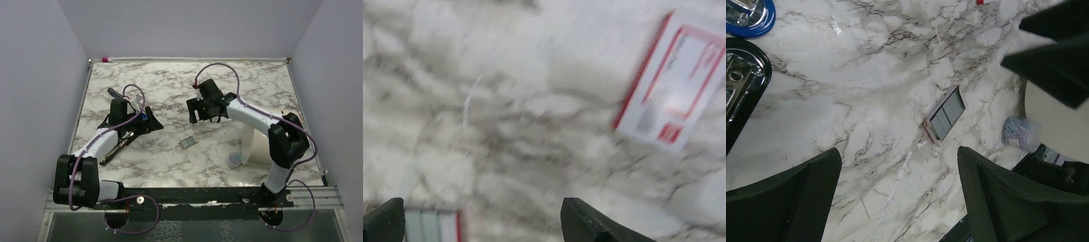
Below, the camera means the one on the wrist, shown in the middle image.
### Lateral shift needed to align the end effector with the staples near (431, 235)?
Roughly 42mm to the left.

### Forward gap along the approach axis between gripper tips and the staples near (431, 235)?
Approximately 30mm.

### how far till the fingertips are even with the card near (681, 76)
About 64mm, forward only.

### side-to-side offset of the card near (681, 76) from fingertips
Maybe 107mm to the right.

